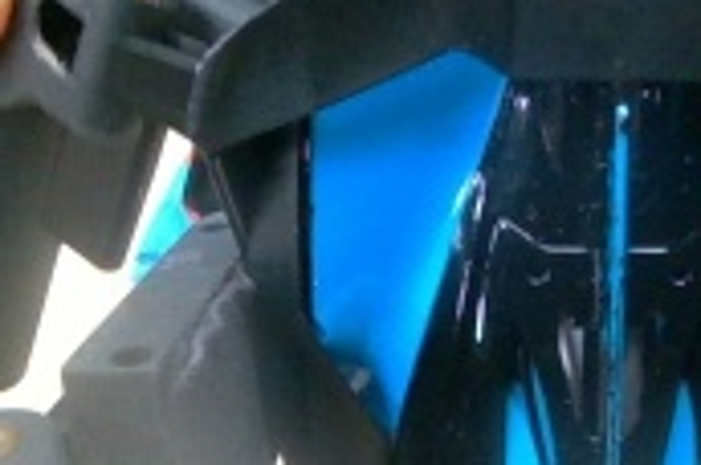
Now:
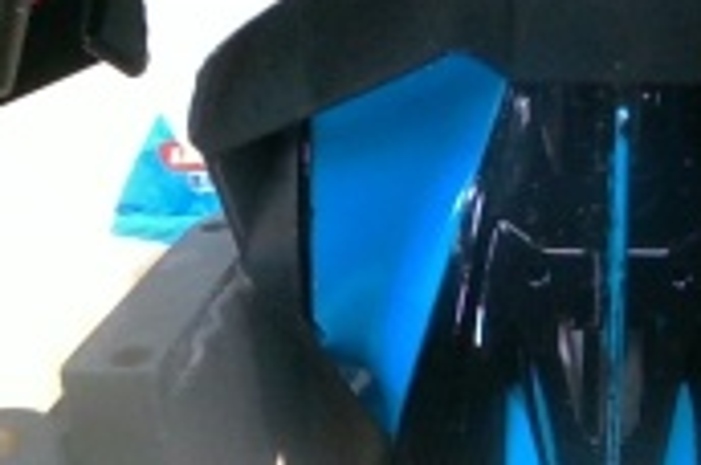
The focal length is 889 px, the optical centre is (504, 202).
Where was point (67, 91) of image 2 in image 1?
hidden
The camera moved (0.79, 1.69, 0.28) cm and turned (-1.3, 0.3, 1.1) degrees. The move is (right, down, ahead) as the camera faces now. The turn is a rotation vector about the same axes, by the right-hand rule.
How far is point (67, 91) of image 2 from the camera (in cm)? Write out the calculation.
Same point in image 1: hidden, so can't triangulate
Estimated depth ~ 50.1 cm
